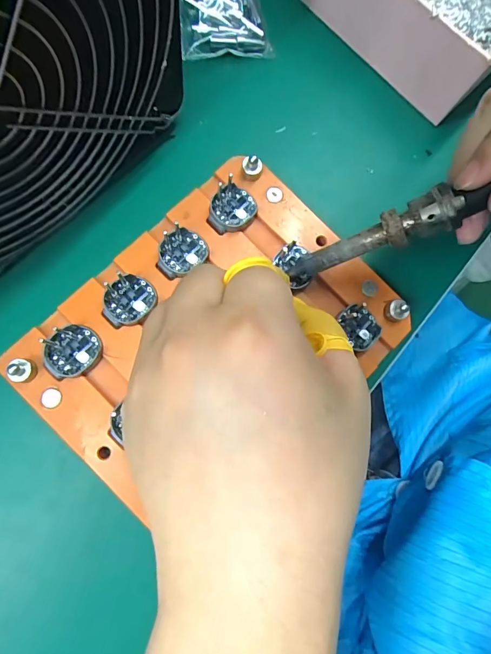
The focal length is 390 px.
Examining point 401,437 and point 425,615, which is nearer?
point 425,615

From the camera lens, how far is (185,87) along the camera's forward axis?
0.253m

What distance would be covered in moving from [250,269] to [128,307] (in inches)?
3.89

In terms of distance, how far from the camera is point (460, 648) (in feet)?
0.631

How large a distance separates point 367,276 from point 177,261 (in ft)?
0.372

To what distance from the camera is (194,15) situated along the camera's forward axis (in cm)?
26.1

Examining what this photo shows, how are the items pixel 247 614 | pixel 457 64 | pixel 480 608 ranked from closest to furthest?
pixel 247 614 < pixel 480 608 < pixel 457 64

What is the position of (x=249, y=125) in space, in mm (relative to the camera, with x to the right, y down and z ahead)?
(2, -136, 263)

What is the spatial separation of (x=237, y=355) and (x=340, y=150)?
0.681 ft

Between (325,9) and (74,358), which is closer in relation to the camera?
(74,358)

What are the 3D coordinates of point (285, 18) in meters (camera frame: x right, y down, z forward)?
(0.029, -0.221, 0.277)

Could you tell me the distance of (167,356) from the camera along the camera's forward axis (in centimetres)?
12.1

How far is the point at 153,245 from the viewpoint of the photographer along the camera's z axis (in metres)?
0.225

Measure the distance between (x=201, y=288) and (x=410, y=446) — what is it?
0.851 feet

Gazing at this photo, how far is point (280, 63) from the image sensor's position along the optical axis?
270mm

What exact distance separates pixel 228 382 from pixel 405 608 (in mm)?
190

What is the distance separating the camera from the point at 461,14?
0.265m

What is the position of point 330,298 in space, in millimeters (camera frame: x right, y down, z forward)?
(51, -17, 236)

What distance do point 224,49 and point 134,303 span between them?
183 millimetres

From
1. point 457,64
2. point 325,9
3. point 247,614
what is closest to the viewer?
point 247,614

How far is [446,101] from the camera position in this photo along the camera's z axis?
249 mm

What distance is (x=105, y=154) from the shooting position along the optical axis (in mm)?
215

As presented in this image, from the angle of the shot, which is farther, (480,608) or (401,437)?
(401,437)
